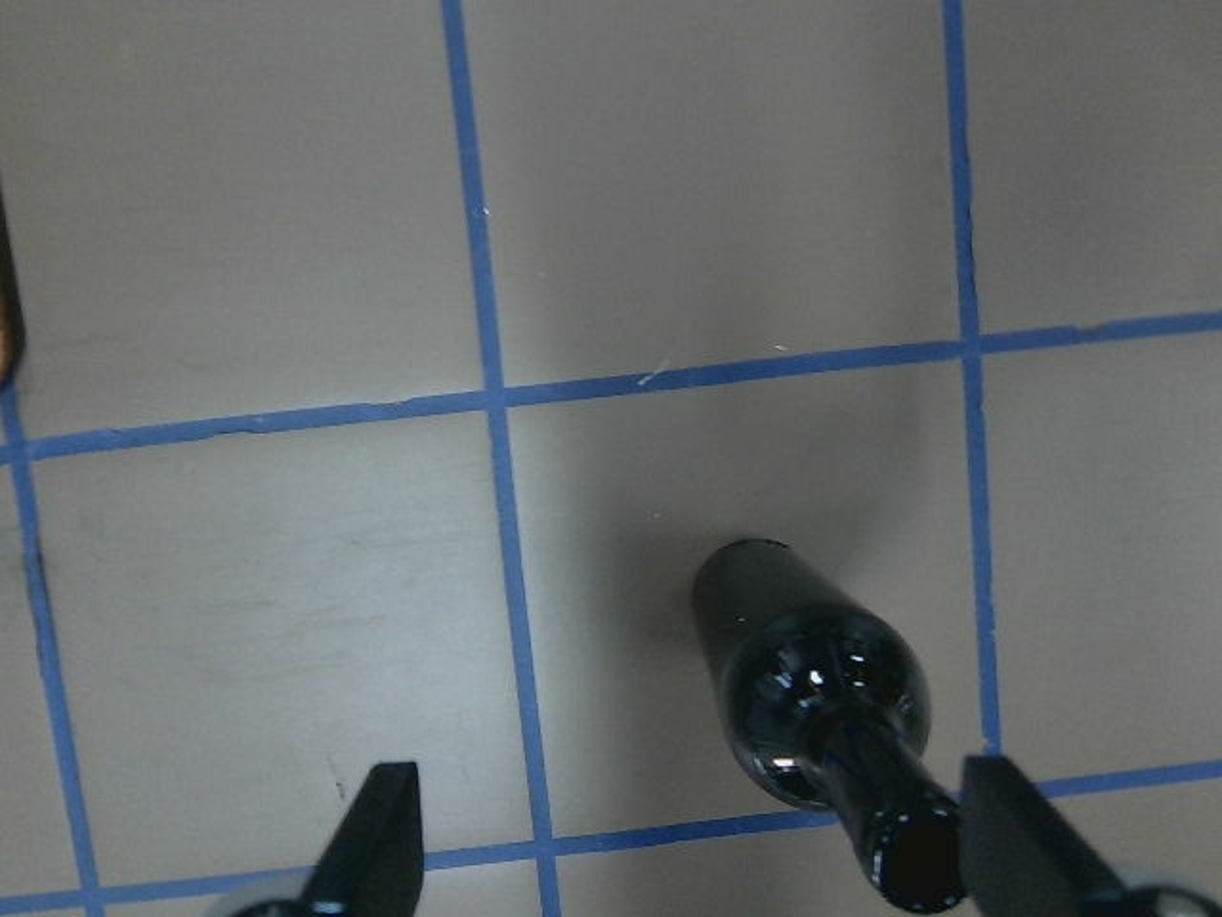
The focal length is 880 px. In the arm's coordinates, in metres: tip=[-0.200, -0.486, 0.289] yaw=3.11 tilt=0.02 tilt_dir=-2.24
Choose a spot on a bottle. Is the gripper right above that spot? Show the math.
Bottle: at (821, 688)
Going straight down, the gripper lands at: (634, 522)
Gap right in the picture ≈ 0.056 m
Gap up in the picture ≈ -0.028 m
Picture right, in the arm's axes = (cos(yaw), sin(yaw)) = (cos(3.11), sin(3.11)) = (-1.000, 0.032)
Picture up, in the arm's axes = (-sin(yaw), cos(yaw)) = (-0.032, -1.000)
Move = gap right × picture right + gap up × picture up = 0.056 × (-1.000, 0.032) + (-0.028) × (-0.032, -1.000) = (-0.055, 0.030) m
Goal = tip + move = (-0.200, -0.486) + (-0.055, 0.030) = (-0.255, -0.456) m
Length of the move = √((-0.055)² + 0.030²) = 0.063 m
Lined up (within 0.02 m)? 0.063 ≥ 0.02, so no
